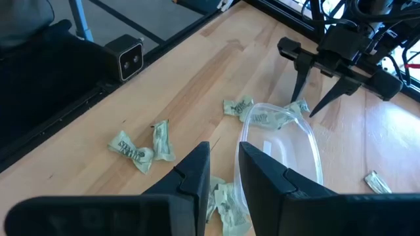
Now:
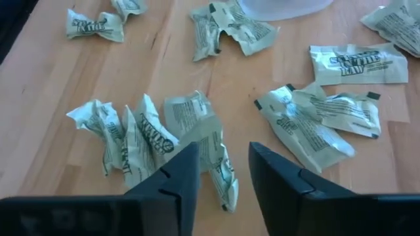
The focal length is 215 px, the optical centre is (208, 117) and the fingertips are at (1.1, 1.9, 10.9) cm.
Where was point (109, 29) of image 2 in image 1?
[142, 161]
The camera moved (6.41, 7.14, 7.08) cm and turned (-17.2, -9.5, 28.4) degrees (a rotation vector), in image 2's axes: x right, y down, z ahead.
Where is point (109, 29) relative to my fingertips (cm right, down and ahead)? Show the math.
Same point in image 1: (142, 161)
Lens distortion: small
With the camera's turn undone = (142, 161) rotated by (17.2, 9.5, -28.4) degrees = (191, 114)
Disparity in y = 114 − 29 = 85 px
Pixels from centre = 114 − 117 = -3 px
Depth = (focal length × move down − pixels from centre × move ahead) / disparity = (215 × 7.14 − (-3) × 7.08) / 85 = (1535.1 − (-21.24)) / 85 = 1556.34 / 85 = 18.3 cm
Right of the camera = (x − centre x) × depth / focal length = (109 − 208) × 18.3 / 215 = -8.4 cm
Down from the camera = (y − centre y) × depth / focal length = (29 − 117) × 18.3 / 215 = -7.5 cm
From the fingertips = (right, down, depth) − fingertips = (-8.4, -7.5, 18.3) − (1.1, 1.9, 10.9) = (-9.5, -9.4, 7.4) cm
Between the fingers? no
